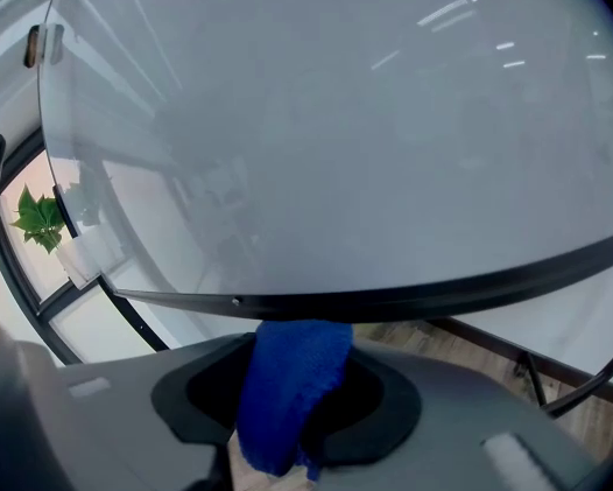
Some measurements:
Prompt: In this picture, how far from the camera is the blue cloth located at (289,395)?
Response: 6.4 centimetres

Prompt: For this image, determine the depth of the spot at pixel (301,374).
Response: 6.8 centimetres

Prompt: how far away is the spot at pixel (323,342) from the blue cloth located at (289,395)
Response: 2.9 centimetres

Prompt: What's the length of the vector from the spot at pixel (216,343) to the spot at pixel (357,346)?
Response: 7.1 centimetres

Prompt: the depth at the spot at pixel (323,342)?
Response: 7.7 centimetres

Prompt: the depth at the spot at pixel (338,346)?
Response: 7.7 centimetres

